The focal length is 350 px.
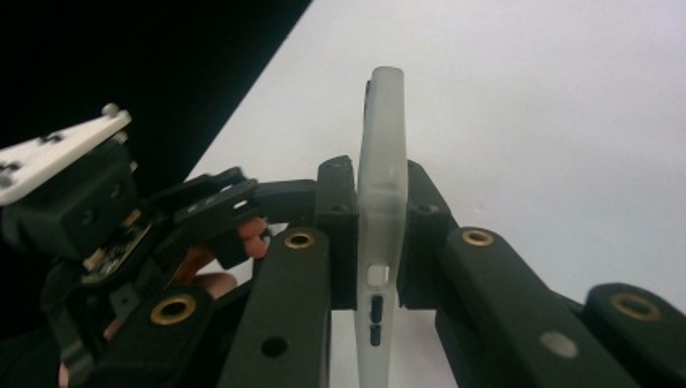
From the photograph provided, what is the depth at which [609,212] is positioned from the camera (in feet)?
0.611

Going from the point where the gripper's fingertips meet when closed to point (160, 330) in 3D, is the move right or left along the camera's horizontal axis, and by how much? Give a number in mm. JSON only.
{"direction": "left", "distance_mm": 37}

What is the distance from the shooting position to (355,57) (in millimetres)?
399

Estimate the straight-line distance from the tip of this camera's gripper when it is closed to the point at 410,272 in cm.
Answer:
3.1

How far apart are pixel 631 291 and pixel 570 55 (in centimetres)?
23.8

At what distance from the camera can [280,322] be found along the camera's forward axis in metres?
0.053

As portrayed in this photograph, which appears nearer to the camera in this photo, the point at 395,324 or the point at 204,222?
the point at 204,222

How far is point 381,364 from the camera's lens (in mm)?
99

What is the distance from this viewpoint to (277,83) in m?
0.478

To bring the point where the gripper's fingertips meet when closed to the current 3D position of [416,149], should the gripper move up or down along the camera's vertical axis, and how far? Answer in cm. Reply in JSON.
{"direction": "up", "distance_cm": 4.2}

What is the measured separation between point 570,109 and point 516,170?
52 mm

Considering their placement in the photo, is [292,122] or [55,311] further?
[292,122]

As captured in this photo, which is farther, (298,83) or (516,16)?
(298,83)

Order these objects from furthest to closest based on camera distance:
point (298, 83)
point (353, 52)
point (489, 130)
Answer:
point (298, 83) → point (353, 52) → point (489, 130)

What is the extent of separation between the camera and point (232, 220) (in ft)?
0.626

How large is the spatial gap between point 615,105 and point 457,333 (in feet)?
0.698

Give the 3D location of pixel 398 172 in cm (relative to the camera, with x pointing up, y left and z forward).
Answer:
(0.5, -1.4, 8.4)

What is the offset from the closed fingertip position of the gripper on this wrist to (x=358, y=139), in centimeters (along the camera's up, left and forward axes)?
(5.7, -0.6, 21.9)

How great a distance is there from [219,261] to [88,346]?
7.9 centimetres

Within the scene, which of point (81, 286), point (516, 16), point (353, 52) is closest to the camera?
point (81, 286)

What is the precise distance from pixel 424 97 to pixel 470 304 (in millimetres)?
269

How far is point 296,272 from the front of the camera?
0.065 m

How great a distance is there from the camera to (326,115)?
1.248 ft

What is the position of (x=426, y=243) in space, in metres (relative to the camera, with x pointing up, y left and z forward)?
(-0.012, -0.020, 0.083)

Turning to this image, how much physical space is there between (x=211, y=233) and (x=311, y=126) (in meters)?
0.222

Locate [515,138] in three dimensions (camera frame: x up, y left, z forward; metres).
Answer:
(0.038, -0.118, 0.238)

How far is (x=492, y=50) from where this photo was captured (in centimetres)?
28.5
